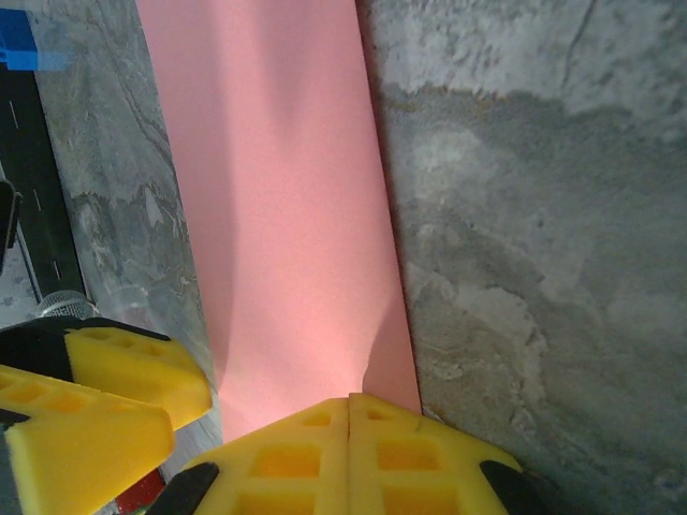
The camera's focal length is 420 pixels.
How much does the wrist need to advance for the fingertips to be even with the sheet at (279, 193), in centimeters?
2.6
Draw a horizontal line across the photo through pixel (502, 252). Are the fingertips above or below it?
below
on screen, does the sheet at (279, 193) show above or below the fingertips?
above
